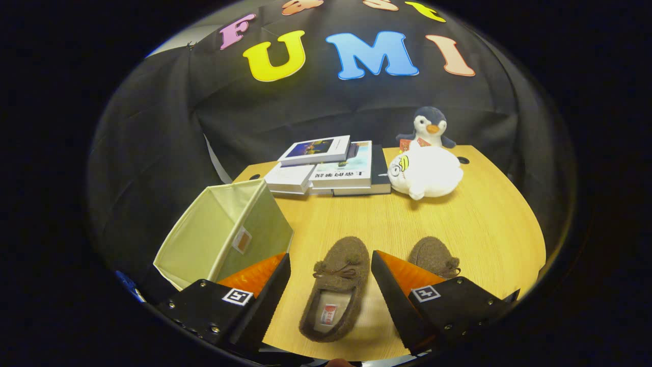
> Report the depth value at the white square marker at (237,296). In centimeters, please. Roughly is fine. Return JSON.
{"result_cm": 6}
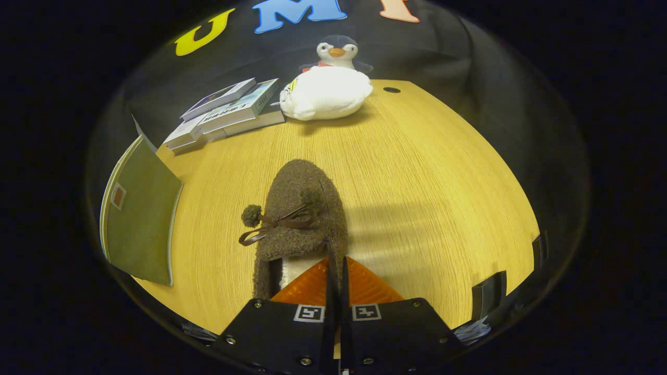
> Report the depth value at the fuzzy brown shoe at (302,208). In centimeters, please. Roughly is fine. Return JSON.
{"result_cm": 15}
